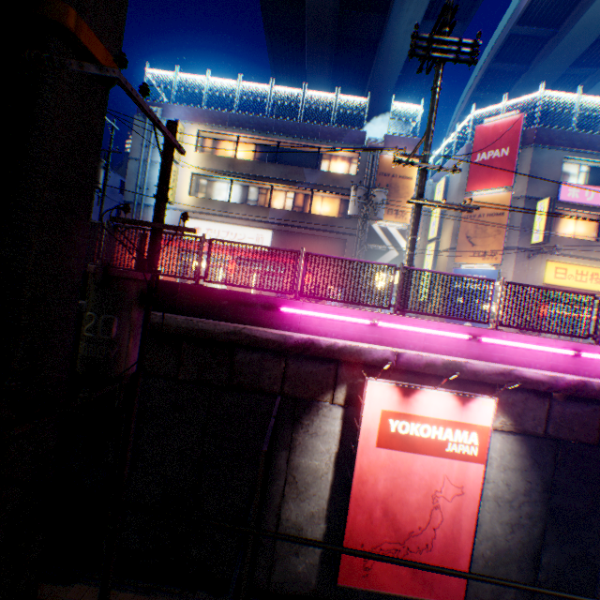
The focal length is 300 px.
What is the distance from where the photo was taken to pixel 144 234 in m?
5.39

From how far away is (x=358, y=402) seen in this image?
686cm

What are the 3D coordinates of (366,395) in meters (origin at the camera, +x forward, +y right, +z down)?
(6.22, 1.37, 1.97)

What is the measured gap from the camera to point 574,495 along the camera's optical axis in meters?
6.80

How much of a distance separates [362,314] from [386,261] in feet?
45.7

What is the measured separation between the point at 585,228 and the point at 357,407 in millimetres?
20420

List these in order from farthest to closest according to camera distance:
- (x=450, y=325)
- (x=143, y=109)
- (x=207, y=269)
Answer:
(x=207, y=269) → (x=450, y=325) → (x=143, y=109)

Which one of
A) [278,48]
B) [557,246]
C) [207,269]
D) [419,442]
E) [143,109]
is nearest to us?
[143,109]

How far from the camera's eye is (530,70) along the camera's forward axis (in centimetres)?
2659

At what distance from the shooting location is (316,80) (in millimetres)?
32125

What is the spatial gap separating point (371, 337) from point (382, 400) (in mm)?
1534

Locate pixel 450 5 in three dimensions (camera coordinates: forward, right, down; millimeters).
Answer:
(8055, 4040, -7916)

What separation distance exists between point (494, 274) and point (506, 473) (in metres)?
14.2

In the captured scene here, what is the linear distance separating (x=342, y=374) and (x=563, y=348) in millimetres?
5300

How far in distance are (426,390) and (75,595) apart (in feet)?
28.8

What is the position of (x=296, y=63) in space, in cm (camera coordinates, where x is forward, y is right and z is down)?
(3231, -35, -2550)

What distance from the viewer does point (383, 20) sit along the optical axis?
84.1ft

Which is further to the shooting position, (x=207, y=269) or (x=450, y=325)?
(x=207, y=269)

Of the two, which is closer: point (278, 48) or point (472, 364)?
point (472, 364)

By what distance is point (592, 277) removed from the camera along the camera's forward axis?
1750 cm

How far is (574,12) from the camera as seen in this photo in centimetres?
2162

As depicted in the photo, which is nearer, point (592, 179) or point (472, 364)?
point (472, 364)

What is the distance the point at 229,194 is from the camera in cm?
2069
